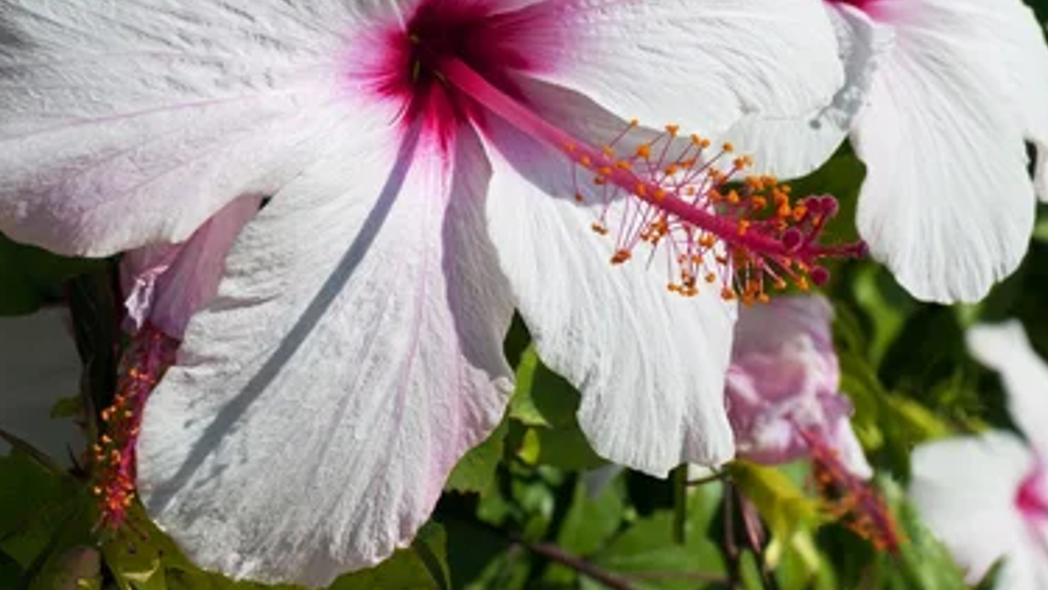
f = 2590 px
(1) What's the camera's distance to the hibiscus flower profile seen at x=398, y=116, in m? A rough figure will do. Reply in plain English.
Solution: Close to 0.33 meters.
(2) is the cluster of yellow anthers seen at x=705, y=216 further away than 0.7 meters from cam
Yes or no?
Solution: no
(3) Tell me if the hibiscus petal seen at x=132, y=65 is beyond 0.5 meters from the camera. Yes or no?
Solution: no
(4) From where this photo was taken, how far away is the spot at x=442, y=127, in m? A rough figure will do. Reply in plain English.
Solution: The camera is 0.33 meters from the spot at x=442, y=127.
(5) Give me the depth of the spot at x=210, y=328. Report lengths in m. A rough figure will do. Reply in plain English.
Solution: Somewhere near 0.31 meters.
